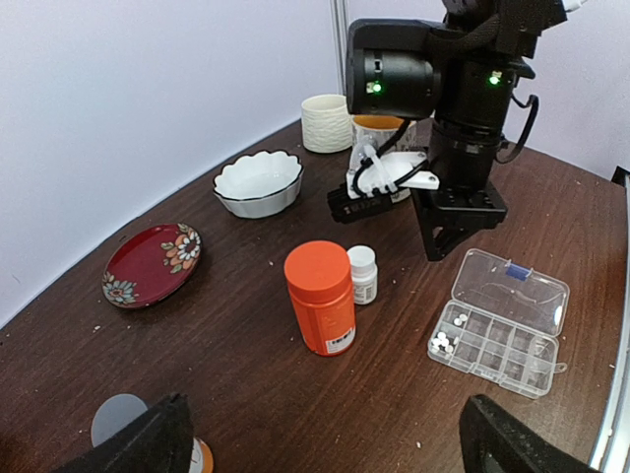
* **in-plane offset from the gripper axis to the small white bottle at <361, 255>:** 3 centimeters right, then 5 centimeters down.
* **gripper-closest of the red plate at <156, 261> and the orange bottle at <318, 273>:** The orange bottle.
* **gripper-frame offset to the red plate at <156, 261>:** Measured from the fingertips in the gripper frame, the red plate at <156, 261> lies 24 centimeters left, 11 centimeters down and 31 centimeters forward.
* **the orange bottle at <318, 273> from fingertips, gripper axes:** 1 centimeter left, then 3 centimeters down, then 15 centimeters forward.
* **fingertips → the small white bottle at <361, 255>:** 23 centimeters.
